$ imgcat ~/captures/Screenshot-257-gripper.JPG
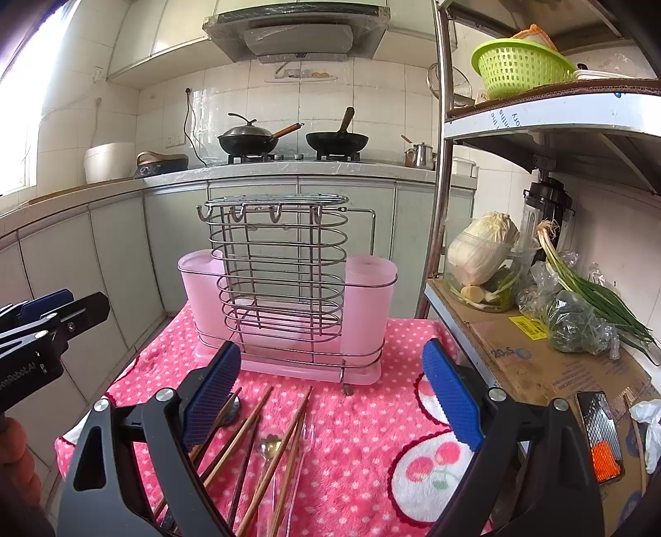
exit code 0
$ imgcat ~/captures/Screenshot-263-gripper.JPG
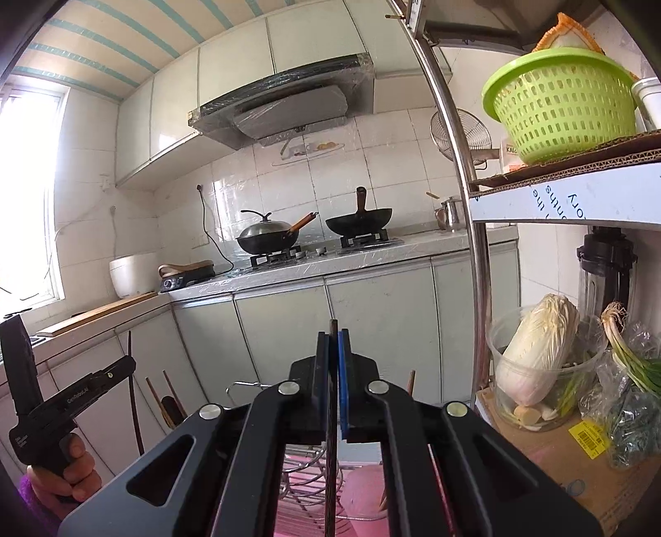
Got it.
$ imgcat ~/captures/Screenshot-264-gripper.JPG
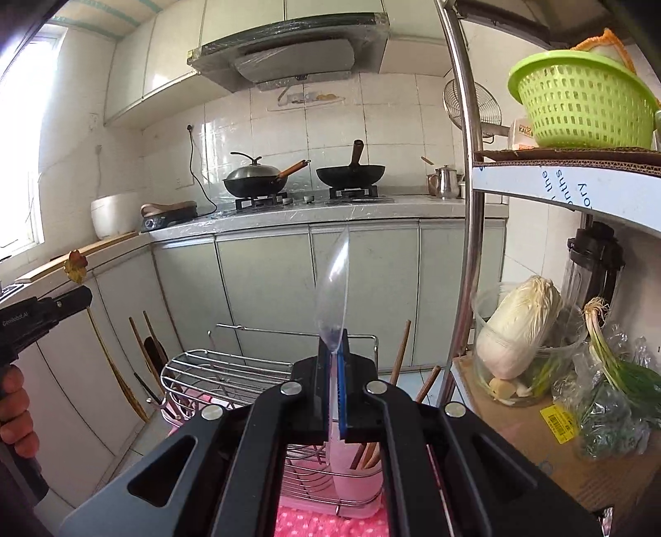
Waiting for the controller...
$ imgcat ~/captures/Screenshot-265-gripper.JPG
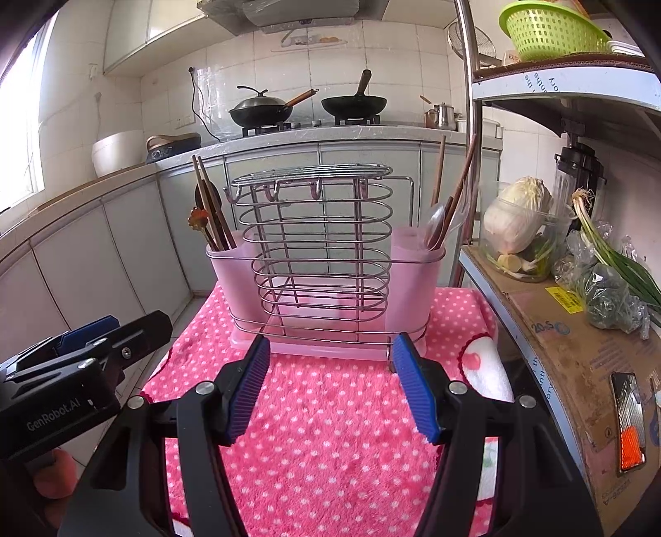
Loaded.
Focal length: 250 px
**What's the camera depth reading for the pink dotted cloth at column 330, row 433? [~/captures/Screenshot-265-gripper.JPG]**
23.9 cm.

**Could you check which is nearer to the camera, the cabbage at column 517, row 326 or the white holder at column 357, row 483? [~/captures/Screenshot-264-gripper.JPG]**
Should be the white holder.

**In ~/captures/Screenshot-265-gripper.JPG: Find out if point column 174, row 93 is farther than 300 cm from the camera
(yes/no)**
no

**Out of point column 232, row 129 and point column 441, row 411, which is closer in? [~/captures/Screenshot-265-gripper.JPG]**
Point column 441, row 411 is closer.

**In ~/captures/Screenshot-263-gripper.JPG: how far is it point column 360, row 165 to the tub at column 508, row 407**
approx 135.8 cm

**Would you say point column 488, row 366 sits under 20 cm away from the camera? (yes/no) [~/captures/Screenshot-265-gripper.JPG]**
no

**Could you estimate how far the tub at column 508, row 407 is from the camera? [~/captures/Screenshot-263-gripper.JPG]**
32.7 cm from the camera.

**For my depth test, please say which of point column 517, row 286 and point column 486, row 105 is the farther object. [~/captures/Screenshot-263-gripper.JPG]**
That would be point column 517, row 286.

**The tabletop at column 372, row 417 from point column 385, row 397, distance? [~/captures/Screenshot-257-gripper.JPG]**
Around 3.8 cm.

